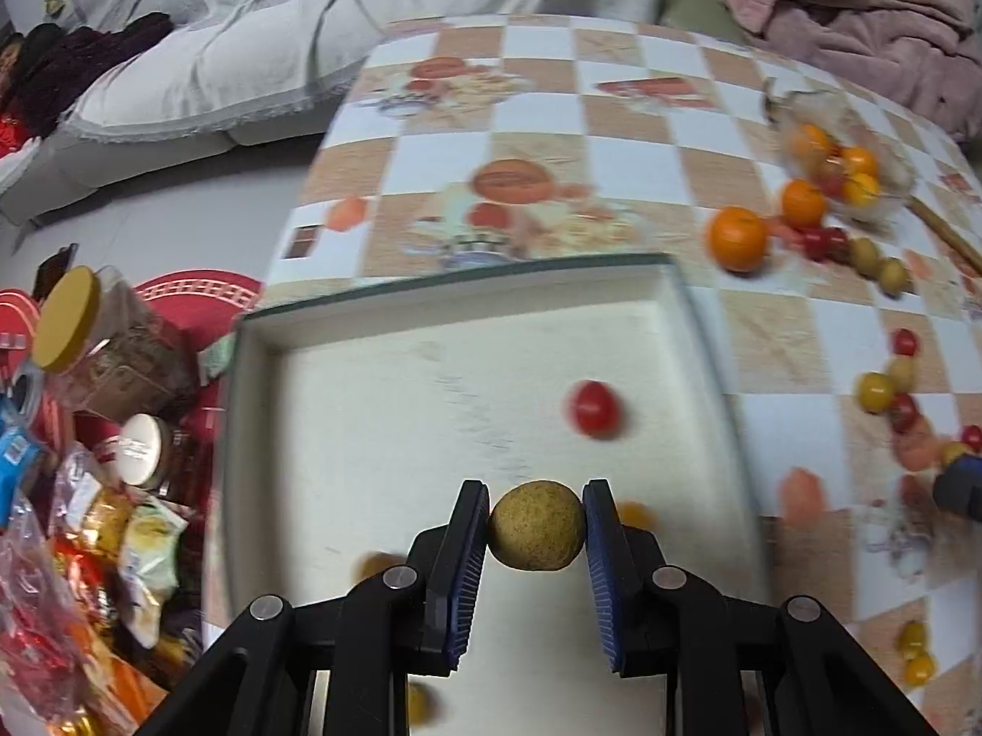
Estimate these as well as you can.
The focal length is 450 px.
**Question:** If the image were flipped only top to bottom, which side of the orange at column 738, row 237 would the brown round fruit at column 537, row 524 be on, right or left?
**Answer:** left

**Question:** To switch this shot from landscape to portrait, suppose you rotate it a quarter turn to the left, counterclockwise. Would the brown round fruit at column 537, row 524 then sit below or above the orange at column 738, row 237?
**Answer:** below

